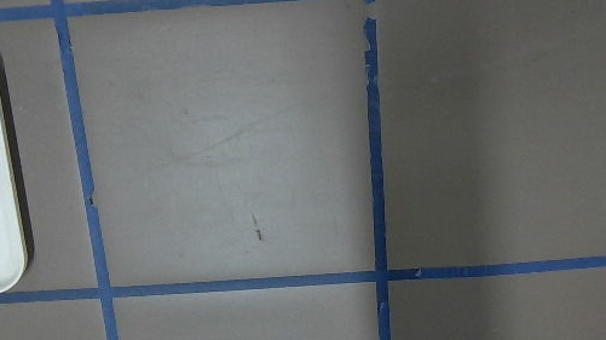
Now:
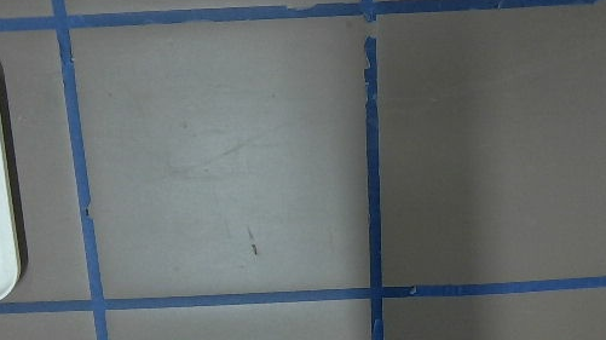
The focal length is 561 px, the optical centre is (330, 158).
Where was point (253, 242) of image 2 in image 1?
[257, 228]
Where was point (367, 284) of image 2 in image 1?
[372, 268]
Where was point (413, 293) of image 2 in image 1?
[418, 275]
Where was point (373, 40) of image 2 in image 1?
[372, 21]
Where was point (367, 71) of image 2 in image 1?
[367, 53]
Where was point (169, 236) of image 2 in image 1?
[174, 223]
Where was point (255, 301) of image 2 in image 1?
[261, 287]
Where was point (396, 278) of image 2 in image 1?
[400, 261]
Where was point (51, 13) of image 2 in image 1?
[48, 2]
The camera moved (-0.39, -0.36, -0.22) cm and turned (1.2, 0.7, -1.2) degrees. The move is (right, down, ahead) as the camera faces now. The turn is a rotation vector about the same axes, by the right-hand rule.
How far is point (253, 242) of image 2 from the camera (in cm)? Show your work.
Match in image 1: (257, 228)
Lens distortion: small
Without the rotation = (257, 228) rotated by (-1.2, -0.7, 1.2) degrees = (248, 238)
Disparity in x = 248 - 253 = -5 px, too small to triangulate
Depth ≈ 47.8 cm
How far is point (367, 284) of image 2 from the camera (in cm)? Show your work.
Match in image 1: (372, 268)
Lens distortion: small
Without the rotation = (372, 268) rotated by (-1.2, -0.7, 1.2) degrees = (363, 281)
Disparity in x = 363 - 367 = -4 px, too small to triangulate
Depth ≈ 48.7 cm
